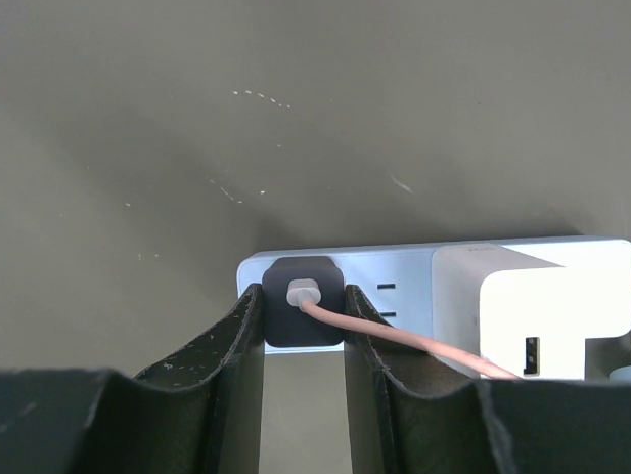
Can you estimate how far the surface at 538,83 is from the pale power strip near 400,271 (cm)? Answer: About 11.3 cm.
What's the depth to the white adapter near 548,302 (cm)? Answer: About 11.9 cm.
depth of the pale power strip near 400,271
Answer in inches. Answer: About 7.0 in.
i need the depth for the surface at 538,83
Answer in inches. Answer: About 7.4 in.
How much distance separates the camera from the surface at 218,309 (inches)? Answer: About 8.0 in.
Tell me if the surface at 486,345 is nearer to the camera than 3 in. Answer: No.
